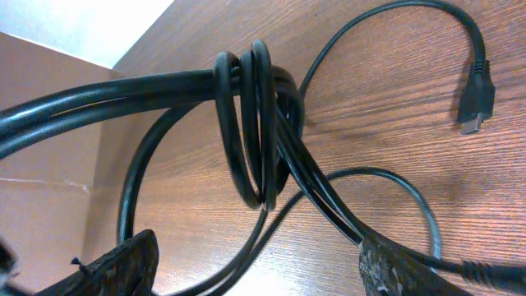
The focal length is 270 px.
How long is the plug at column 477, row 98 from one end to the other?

0.050 metres

